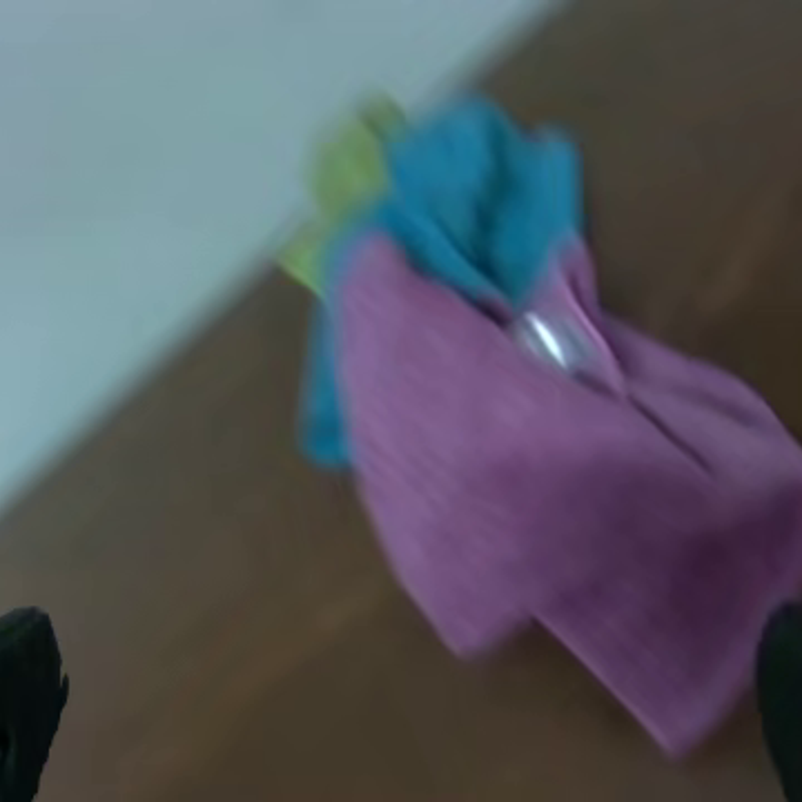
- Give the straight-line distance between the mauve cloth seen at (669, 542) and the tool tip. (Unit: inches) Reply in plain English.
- Straight-line range from the fingertips to the mauve cloth seen at (669, 542): 5.8 inches.
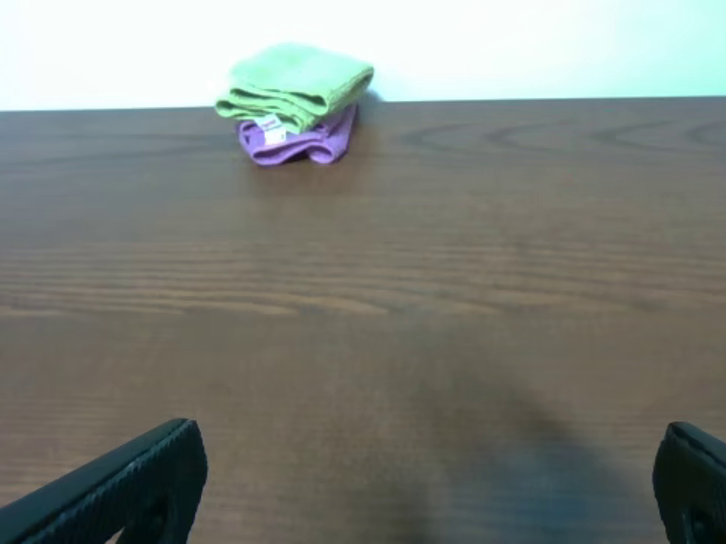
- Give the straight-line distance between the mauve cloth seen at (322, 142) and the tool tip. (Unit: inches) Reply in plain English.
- Straight-line range from the fingertips to the mauve cloth: 16.1 inches.
